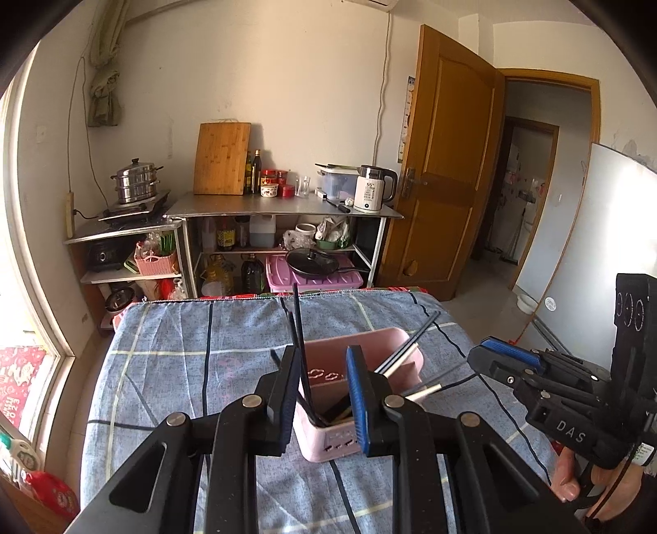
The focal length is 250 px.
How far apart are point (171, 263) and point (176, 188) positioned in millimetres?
557

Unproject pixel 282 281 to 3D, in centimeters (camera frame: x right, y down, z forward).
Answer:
(-23.4, -3.2, 136.3)

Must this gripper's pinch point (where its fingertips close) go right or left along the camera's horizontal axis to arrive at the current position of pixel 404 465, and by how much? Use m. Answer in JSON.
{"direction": "right", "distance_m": 0.019}

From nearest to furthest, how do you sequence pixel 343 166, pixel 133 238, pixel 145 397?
pixel 145 397
pixel 133 238
pixel 343 166

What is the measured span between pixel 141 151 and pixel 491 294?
321.0 cm

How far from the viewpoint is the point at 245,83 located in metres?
1.056

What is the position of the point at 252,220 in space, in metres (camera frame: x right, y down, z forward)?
(-0.432, -0.396, 1.414)

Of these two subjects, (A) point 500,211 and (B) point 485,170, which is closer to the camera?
(B) point 485,170

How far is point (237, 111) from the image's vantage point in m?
1.148

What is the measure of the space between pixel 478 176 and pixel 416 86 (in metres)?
0.767

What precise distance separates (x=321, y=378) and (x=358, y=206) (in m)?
1.106

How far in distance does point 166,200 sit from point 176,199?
68 millimetres

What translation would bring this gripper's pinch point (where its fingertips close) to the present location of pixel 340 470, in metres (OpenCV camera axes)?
(0.020, 0.204, 0.136)

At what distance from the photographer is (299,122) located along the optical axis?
4.210ft

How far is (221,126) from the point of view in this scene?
1.141 metres

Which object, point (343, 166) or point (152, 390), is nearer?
point (152, 390)

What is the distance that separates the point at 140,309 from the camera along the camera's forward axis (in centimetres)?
45.7

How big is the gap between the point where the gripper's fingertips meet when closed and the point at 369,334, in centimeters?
18.6

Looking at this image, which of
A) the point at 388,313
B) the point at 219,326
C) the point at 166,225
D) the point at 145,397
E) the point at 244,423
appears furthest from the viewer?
the point at 166,225

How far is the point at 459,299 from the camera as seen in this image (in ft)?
6.705

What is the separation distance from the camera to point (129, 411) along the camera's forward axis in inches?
10.46

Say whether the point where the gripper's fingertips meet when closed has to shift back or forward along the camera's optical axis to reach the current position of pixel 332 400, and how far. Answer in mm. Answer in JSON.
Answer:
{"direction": "forward", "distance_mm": 138}

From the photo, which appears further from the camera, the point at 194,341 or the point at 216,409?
the point at 194,341

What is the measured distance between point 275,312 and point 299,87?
1398 millimetres

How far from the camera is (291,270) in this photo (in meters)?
1.449

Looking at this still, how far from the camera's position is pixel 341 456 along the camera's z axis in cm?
28.7

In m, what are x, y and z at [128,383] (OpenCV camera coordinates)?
(-0.333, 0.161, 0.307)
